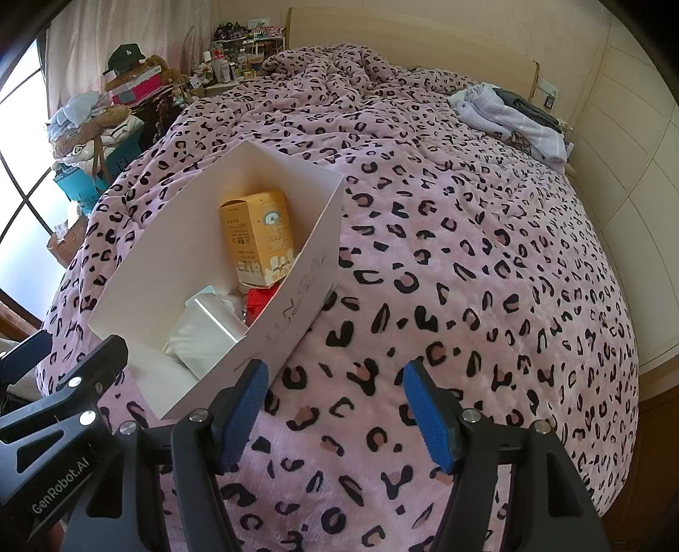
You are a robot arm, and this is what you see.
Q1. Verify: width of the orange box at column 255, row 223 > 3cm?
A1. yes

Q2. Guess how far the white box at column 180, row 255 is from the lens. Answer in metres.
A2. It's 0.201m away.

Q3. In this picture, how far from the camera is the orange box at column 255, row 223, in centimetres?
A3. Looks like 20.8cm.

